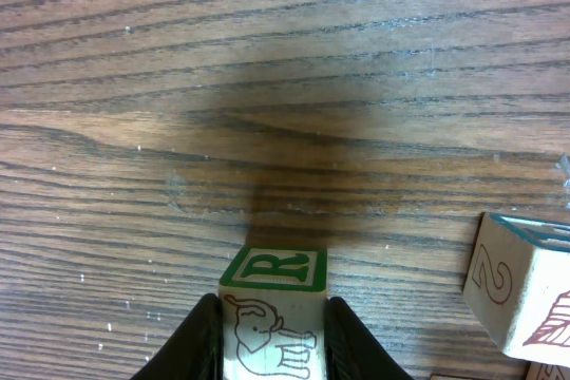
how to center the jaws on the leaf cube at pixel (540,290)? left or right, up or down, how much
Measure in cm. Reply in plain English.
About 6.2cm to the right and 1.5cm up.

